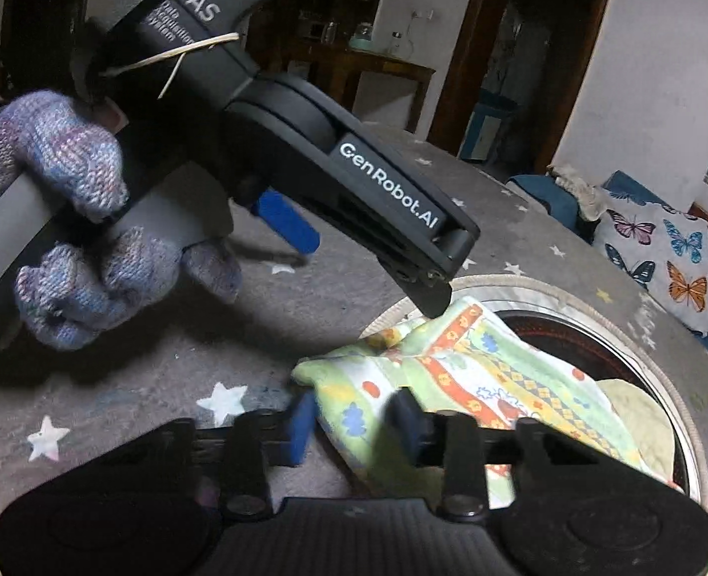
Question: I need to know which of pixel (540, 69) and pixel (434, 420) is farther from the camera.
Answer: Pixel (540, 69)

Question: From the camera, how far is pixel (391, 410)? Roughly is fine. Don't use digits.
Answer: Sixteen centimetres

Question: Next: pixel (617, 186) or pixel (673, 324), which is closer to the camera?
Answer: Pixel (673, 324)

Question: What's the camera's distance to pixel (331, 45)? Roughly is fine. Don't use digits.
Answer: One hundred eighty-seven centimetres

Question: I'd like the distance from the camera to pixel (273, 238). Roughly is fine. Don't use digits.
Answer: Twenty-eight centimetres

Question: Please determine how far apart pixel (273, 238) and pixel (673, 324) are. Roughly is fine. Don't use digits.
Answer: Fifty centimetres

